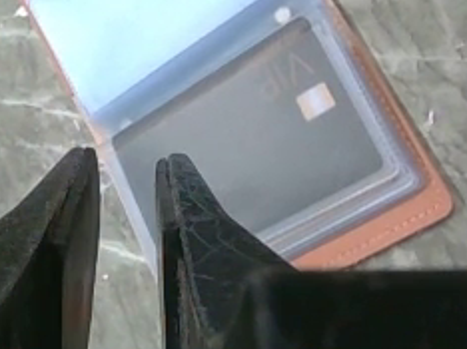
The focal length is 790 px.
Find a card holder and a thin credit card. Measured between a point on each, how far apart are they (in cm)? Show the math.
Card holder: at (196, 36), depth ≈ 27.0 cm
Thin credit card: at (276, 136), depth ≈ 25.2 cm
Gap across the image ≈ 4.1 cm
Depth gap = 27.0 − 25.2 = 1.8 cm
Total distance = √(gap across the image² + depth gap²) = √(4.1² + 1.8²) = 4.5 cm
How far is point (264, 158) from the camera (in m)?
0.25
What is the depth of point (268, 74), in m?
0.25
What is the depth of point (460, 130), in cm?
23.4
